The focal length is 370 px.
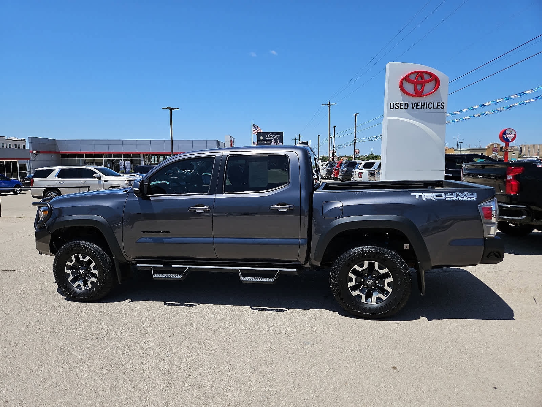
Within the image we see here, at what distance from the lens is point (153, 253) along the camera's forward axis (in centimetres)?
462

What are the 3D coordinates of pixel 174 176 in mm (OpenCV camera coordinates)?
(-1206, -341, 4648)

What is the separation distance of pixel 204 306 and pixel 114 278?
1.25 metres

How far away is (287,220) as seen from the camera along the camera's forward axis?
4191 millimetres

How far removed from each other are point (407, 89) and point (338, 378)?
385 inches

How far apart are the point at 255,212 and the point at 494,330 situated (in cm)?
279

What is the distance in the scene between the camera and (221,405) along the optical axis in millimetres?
2707

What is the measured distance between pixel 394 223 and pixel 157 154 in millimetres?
50486

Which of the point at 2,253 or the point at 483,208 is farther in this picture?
the point at 2,253

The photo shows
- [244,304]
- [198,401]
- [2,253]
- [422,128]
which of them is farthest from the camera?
[422,128]

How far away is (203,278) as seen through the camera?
569 cm

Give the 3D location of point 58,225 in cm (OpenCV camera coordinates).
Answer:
(-273, 28, 477)

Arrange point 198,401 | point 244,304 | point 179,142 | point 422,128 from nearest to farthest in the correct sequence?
point 198,401 < point 244,304 < point 422,128 < point 179,142

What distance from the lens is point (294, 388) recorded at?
114 inches

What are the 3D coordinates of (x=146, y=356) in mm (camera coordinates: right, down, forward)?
(-1135, 1395, 3396)

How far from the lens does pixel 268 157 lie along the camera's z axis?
4457 millimetres

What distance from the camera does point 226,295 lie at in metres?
4.93

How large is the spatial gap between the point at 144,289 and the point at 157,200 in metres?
1.50

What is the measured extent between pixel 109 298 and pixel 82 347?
1.37m

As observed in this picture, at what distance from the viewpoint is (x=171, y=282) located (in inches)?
220

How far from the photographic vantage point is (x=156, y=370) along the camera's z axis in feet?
10.4

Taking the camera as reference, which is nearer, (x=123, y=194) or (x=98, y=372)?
(x=98, y=372)

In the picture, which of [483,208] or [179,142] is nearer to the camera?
[483,208]
